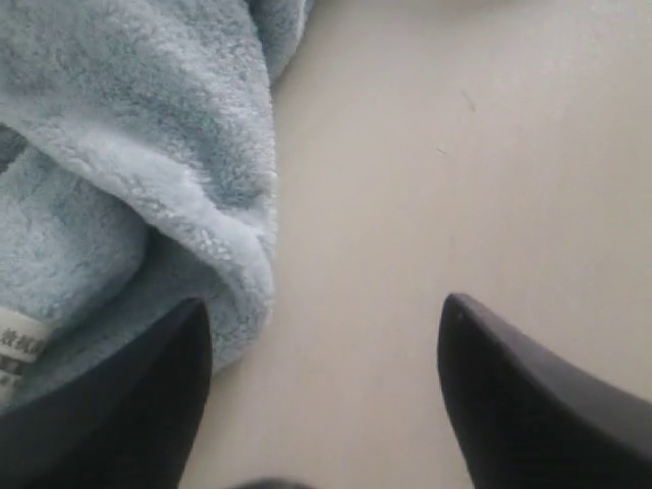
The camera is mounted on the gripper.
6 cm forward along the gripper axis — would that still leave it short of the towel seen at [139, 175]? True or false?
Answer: False.
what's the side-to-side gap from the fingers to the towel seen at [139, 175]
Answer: Left 5.4 cm.
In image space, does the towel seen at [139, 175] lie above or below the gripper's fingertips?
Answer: Above.
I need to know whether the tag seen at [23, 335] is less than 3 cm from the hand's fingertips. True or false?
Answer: False.
